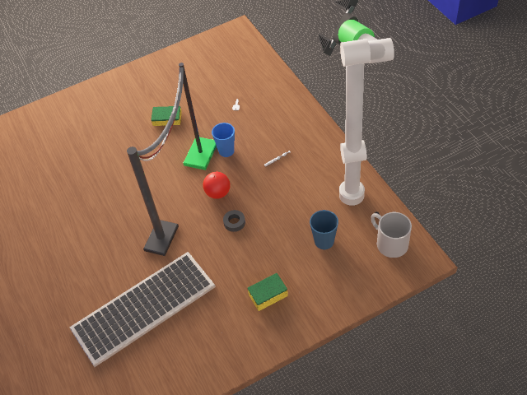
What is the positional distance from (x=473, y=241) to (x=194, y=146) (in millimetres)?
1395

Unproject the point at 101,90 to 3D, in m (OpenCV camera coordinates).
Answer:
(-0.522, -0.344, 2.344)

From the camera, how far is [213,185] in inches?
78.72

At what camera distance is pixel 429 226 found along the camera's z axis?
3046mm

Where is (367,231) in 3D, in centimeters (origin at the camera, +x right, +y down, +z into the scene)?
(27.9, 9.2, 195.0)

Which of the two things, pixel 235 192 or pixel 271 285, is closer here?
pixel 271 285

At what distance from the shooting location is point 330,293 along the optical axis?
1.847 meters

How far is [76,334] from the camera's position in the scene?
181.6 centimetres

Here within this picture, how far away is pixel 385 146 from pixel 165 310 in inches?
69.65

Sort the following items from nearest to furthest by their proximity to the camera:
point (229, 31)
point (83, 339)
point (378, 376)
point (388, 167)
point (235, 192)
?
point (83, 339) < point (235, 192) < point (229, 31) < point (378, 376) < point (388, 167)

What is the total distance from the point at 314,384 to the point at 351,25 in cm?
140.6

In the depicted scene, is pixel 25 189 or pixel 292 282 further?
pixel 25 189

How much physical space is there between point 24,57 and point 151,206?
2.379 meters

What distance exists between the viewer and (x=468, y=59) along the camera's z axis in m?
3.612

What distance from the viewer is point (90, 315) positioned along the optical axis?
1844 mm

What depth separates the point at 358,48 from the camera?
1598mm

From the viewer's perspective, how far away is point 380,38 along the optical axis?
3.751 m
